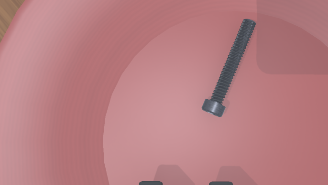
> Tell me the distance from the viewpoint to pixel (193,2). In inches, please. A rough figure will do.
Around 5 inches.
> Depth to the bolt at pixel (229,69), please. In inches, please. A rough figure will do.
Maybe 5 inches.
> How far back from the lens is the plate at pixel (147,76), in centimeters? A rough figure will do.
I'd estimate 13 centimeters.
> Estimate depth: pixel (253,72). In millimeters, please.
Maybe 130 millimeters.
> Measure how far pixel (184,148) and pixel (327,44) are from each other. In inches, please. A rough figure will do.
~3 inches
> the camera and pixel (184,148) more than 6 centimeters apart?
yes
